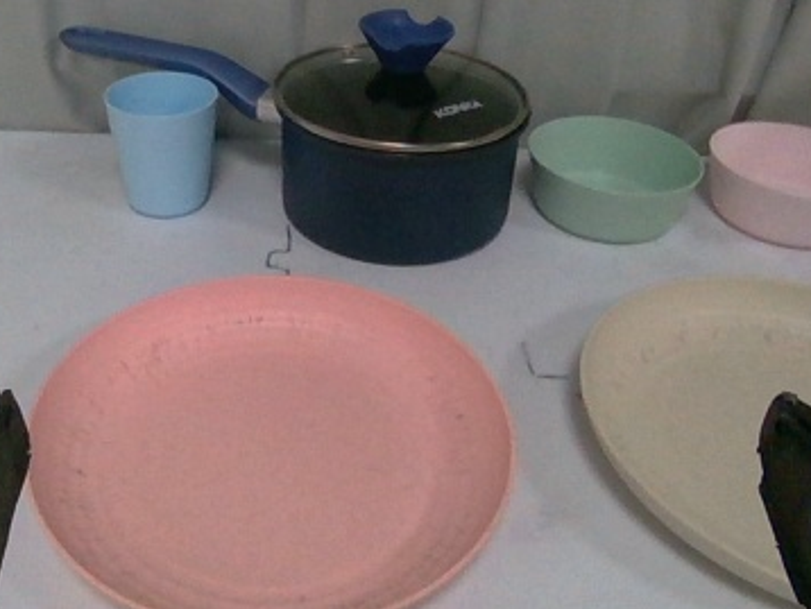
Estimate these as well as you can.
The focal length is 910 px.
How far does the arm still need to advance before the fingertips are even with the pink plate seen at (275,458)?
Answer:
Approx. 24.5 cm.
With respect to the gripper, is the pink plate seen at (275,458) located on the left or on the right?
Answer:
Left.
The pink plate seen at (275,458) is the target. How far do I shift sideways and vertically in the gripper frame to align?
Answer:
Left by 1.6 cm, down by 25.7 cm.
